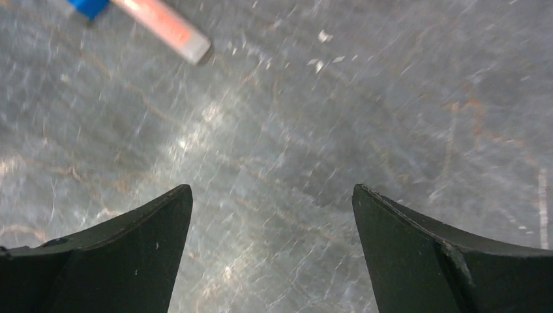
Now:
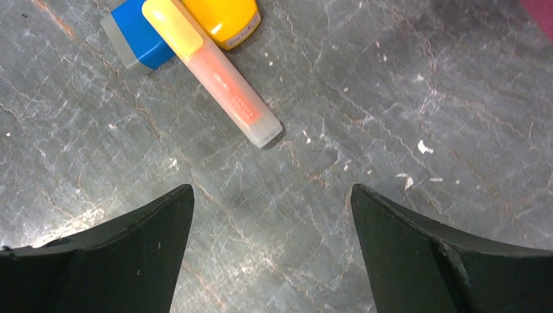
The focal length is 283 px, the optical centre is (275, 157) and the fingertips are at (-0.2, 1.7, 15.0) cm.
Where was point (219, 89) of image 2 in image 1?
[150, 17]
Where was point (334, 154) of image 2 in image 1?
[257, 57]
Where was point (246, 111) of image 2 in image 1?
[176, 33]
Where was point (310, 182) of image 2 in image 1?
[243, 84]
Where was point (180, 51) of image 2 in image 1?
out of view
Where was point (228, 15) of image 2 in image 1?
out of view
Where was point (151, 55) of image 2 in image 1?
[85, 1]
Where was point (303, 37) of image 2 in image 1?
out of view
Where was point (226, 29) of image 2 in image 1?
out of view
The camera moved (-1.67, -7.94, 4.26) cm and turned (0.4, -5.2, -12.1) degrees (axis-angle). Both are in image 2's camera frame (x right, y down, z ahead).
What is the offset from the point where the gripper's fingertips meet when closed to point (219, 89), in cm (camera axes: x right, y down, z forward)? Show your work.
Same point in image 1: (150, 17)
Lens distortion: small
Without the rotation = (150, 17) rotated by (-0.4, 5.2, 12.1) degrees = (210, 4)
Parallax in y = 4 − 89 = -85 px
Pixels from centre = 4 − 157 = -153 px
Depth = (focal length × move down − pixels from centre × move ahead) ÷ parallax = (283 × (-7.94) − (-153) × 4.26) ÷ (-85) = (-2247.02 − (-651.78)) ÷ (-85) = -1595.24 ÷ (-85) = 18.8 cm
Right of the camera = (x − centre x) × depth ÷ focal length = (219 − 275) × 18.8 ÷ 283 = -3.7 cm
Down from the camera = (y − centre y) × depth ÷ focal length = (89 − 157) × 18.8 ÷ 283 = -4.5 cm
From the fingertips = (right, down, depth) − fingertips = (-3.7, -4.5, 18.8) − (-0.2, 1.7, 15.0) = (-3.5, -6.2, 3.8) cm
Would the fingertips close on that exact spot? no
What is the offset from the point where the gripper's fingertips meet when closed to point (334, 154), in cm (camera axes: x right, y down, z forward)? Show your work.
Same point in image 1: (257, 57)
Lens distortion: small
Without the rotation = (257, 57) rotated by (-0.4, 5.2, 12.1) degrees = (304, 60)
Parallax in y = 60 − 154 = -94 px
Pixels from centre = 60 − 157 = -97 px
Depth = (focal length × move down − pixels from centre × move ahead) ÷ parallax = (283 × (-7.94) − (-97) × 4.26) ÷ (-94) = (-2247.02 − (-413.22)) ÷ (-94) = -1833.8 ÷ (-94) = 19.5 cm
Right of the camera = (x − centre x) × depth ÷ focal length = (334 − 275) × 19.5 ÷ 283 = 4.1 cm
Down from the camera = (y − centre y) × depth ÷ focal length = (154 − 157) × 19.5 ÷ 283 = -0.2 cm
From the fingertips = (right, down, depth) − fingertips = (4.1, -0.2, 19.5) − (-0.2, 1.7, 15.0) = (4.3, -1.9, 4.5) cm
Would the fingertips close on that exact spot? no
